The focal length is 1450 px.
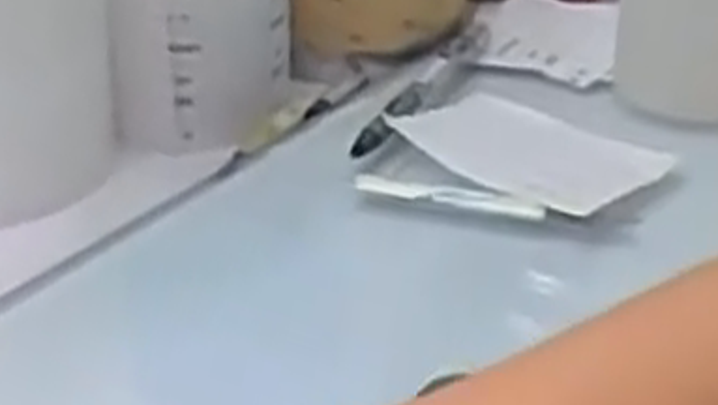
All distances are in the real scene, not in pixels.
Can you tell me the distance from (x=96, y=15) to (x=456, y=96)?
16.2 centimetres

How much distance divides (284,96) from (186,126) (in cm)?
5.1

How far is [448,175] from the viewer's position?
0.581 m

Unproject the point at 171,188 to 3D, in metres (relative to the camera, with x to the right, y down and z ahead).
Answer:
(-0.082, -0.006, 0.627)

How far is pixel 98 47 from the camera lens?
2.033 feet

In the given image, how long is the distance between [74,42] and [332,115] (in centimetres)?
11.8

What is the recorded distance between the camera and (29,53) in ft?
1.963

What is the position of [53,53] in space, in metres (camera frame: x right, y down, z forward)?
(-0.129, -0.063, 0.605)

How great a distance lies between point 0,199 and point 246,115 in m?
0.115

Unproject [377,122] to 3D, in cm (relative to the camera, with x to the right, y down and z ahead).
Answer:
(0.8, -3.3, 61.0)

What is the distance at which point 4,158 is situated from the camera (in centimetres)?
61.5

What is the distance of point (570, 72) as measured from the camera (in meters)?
0.676

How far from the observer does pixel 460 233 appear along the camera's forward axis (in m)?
0.561

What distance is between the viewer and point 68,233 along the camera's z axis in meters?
0.585

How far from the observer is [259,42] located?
0.628 meters

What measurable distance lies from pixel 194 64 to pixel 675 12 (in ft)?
0.858

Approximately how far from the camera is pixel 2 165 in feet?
2.025
